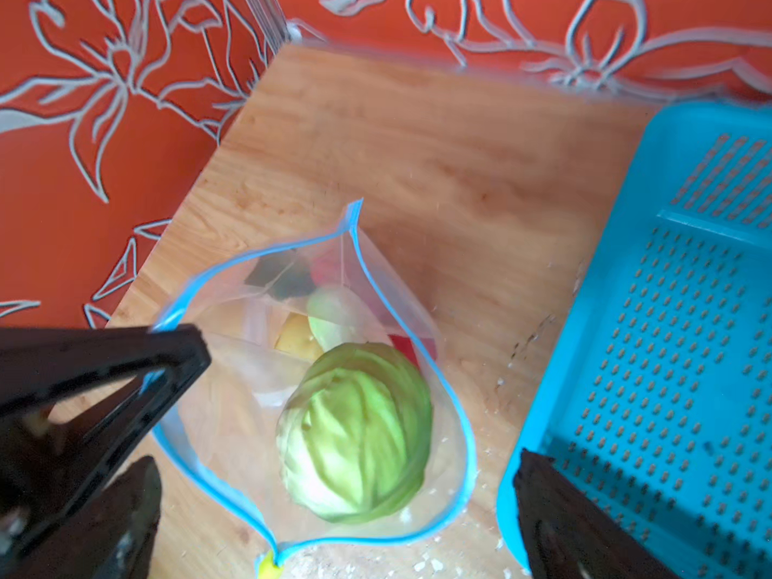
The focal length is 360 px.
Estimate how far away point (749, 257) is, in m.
0.329
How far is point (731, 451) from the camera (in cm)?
29.0
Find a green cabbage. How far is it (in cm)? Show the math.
Pixel: (352, 436)
Edges: (278, 426), (430, 439)
Apparent span = √((430 - 278)² + (439 - 426)²) = 153 px
Real span ≈ 8.4 cm
Distance = focal length × real span / apparent span = 360 × 8.4 / 153 = 19.8 cm
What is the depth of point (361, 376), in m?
0.197
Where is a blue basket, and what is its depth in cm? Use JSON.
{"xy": [699, 414], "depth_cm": 30.3}
